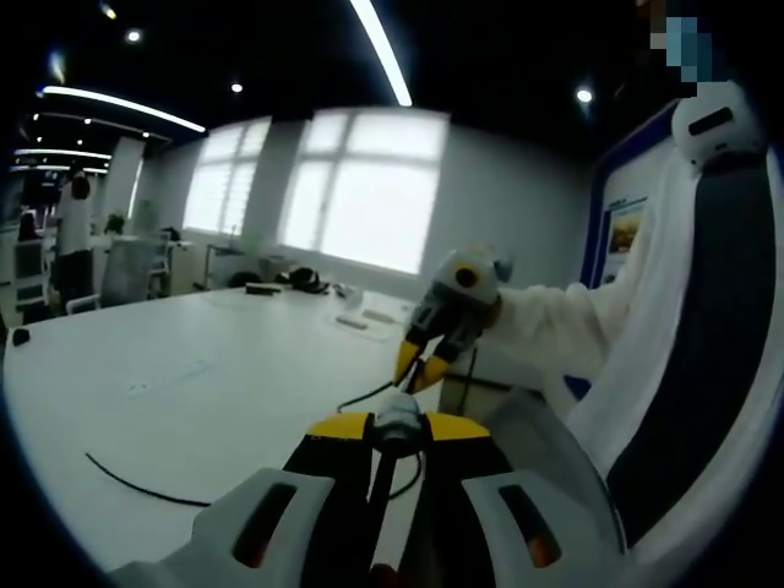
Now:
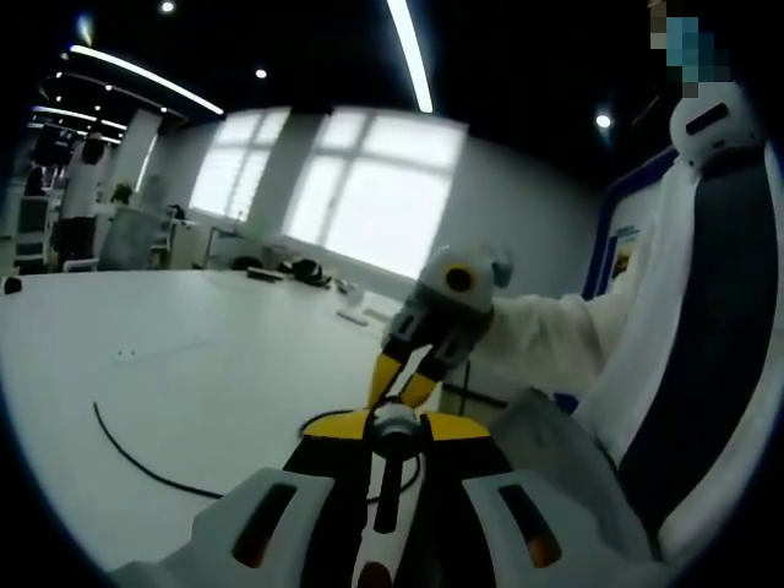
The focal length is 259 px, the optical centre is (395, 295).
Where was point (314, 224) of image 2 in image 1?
[307, 230]
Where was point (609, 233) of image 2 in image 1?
[602, 207]
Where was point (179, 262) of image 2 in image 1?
[179, 284]
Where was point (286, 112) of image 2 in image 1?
[267, 121]
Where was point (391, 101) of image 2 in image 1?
[370, 98]
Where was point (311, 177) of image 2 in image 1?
[300, 183]
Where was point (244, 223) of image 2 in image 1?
[239, 237]
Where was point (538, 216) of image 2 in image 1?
[530, 198]
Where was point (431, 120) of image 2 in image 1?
[413, 113]
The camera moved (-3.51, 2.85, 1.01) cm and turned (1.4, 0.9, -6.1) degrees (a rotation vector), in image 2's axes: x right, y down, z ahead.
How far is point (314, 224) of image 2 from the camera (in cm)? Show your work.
In image 1: (307, 230)
Lens distortion: small
Without the rotation = (307, 230) rotated by (-1.4, -0.9, 6.1) degrees = (310, 227)
Parallax in x = 310 - 314 = -4 px, too small to triangulate
Estimated depth ≈ 267.3 cm
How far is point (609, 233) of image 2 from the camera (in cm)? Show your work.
In image 1: (602, 207)
Lens distortion: too large to triangulate
Estimated depth ≈ 175.8 cm
